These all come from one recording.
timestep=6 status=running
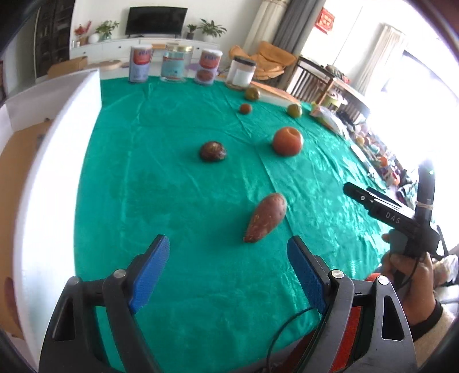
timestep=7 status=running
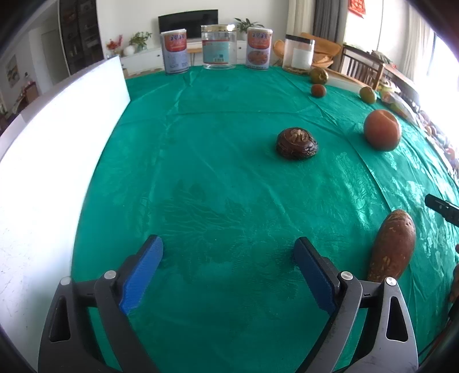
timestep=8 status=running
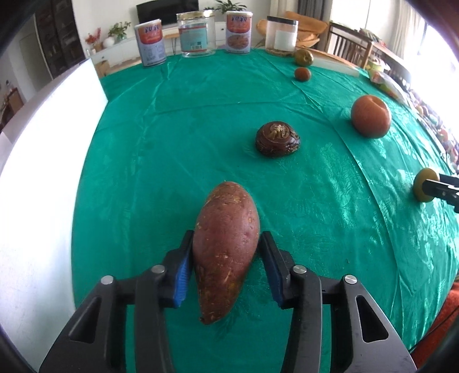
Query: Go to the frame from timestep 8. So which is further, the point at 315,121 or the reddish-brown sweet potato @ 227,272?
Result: Of the point at 315,121 and the reddish-brown sweet potato @ 227,272, the one sitting further away is the point at 315,121.
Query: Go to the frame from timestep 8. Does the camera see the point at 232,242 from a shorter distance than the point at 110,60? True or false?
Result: True
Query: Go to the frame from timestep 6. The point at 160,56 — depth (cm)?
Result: The camera's distance to the point at 160,56 comes out to 186.8 cm.
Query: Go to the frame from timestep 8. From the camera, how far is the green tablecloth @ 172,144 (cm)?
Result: Measured from the camera, the green tablecloth @ 172,144 is 17.6 cm away.
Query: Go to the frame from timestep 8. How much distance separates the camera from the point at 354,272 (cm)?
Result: The estimated depth of the point at 354,272 from the camera is 10.7 cm.
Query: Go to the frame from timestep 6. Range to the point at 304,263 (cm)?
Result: The camera's distance to the point at 304,263 comes out to 8.6 cm.
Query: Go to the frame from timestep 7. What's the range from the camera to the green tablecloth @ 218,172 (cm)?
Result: The green tablecloth @ 218,172 is at a depth of 15.7 cm.
